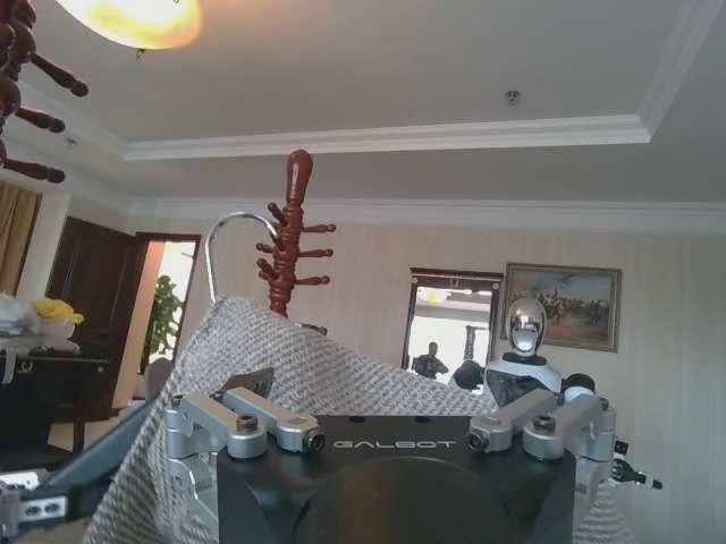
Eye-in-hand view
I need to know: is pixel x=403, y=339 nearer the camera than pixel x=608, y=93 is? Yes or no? No.
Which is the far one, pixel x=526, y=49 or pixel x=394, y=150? Pixel x=394, y=150.
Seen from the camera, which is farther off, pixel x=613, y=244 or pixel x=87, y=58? Pixel x=613, y=244.
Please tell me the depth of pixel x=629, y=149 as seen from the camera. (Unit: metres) Approximately 2.56 m.
